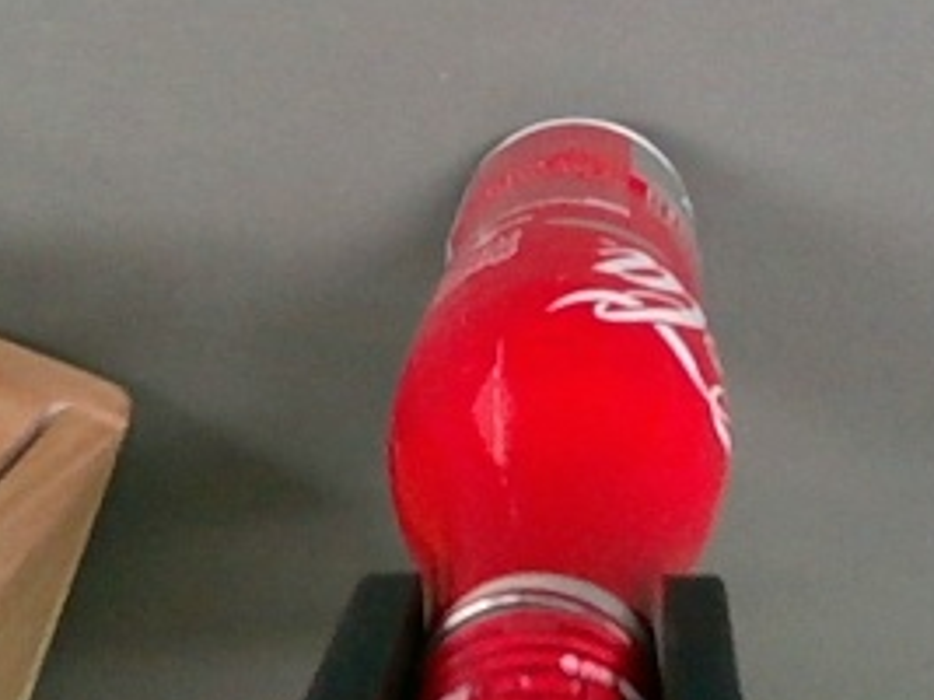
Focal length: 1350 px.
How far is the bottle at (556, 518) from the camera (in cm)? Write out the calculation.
True size: about 4.3 cm
Edge pixels: (400, 518), (711, 518)
Size in the image = 711 - 400 = 311 px
Depth = focal length * true size / size in the image = 1350 * 4.3 / 311 = 18.7 cm
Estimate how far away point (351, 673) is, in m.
0.128
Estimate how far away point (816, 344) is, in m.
0.329
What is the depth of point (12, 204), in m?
0.313
